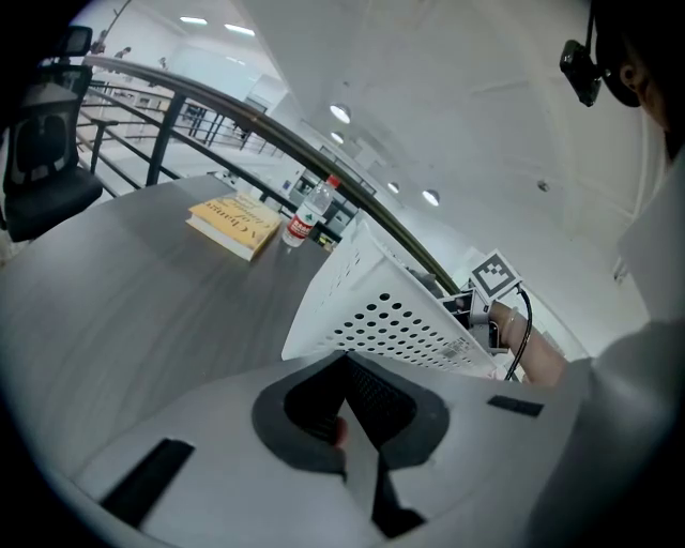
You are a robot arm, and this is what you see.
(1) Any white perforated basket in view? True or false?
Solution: True.
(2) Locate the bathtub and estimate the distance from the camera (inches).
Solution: No bathtub visible.
